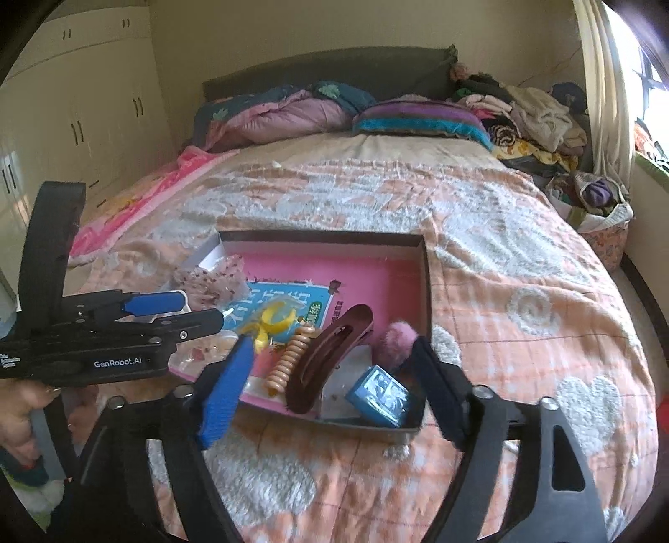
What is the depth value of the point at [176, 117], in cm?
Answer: Looks like 200.7 cm.
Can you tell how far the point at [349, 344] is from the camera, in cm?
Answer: 19.5 cm.
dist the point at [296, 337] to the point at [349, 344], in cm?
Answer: About 5.0 cm apart.
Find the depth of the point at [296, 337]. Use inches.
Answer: The point at [296, 337] sits about 8.5 in away.
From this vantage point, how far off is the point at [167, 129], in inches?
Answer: Approximately 81.9 in.
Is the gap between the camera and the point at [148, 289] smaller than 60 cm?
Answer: Yes.
